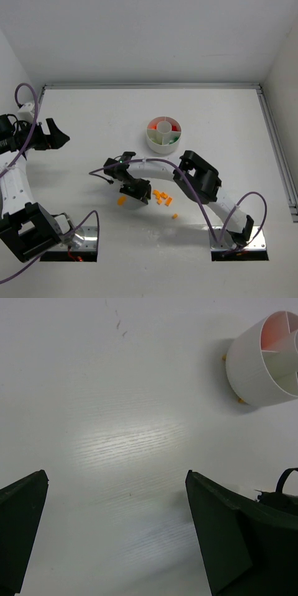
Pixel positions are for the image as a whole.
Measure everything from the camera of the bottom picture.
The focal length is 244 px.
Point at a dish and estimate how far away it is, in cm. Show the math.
Location: (254, 372)
Edges: (255, 324), (293, 399)
Apparent size = √((293 − 255)² + (399 − 324)²) = 84 px
Actual size ≈ 13.9 cm
Distance = focal length × actual size ÷ apparent size = 244 × 13.9 ÷ 84 = 40.4 cm
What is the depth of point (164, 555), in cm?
38.1
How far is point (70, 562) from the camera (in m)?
0.33
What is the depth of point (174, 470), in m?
0.40
